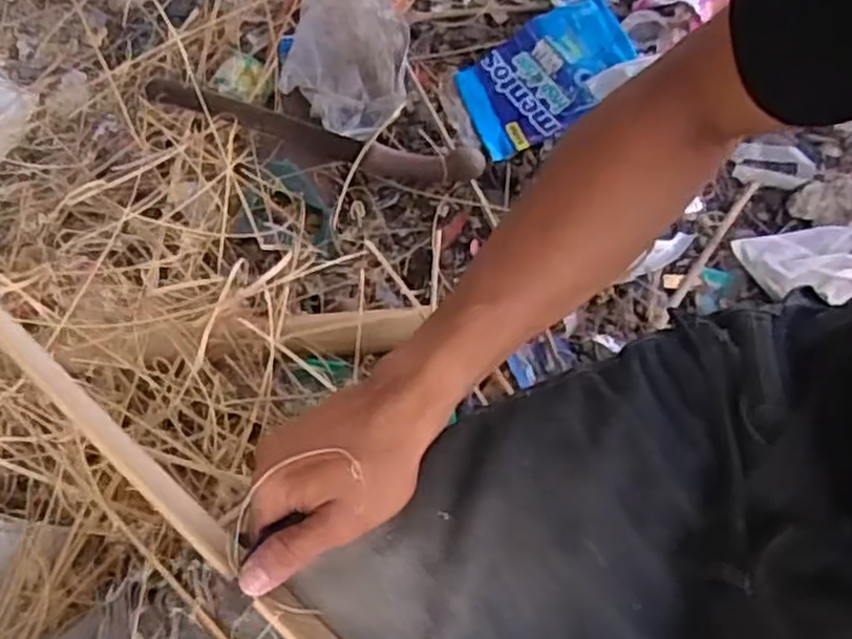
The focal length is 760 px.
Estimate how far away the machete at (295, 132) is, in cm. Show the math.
Edges: (146, 95), (482, 173)
Real size: about 39.0 cm
Size in pixels = sqrt((482 - 146)^2 + (173 - 95)^2) = 345 px
Distance = focal length * real size / size in pixels = 760 * 39.0 / 345 = 85.9 cm
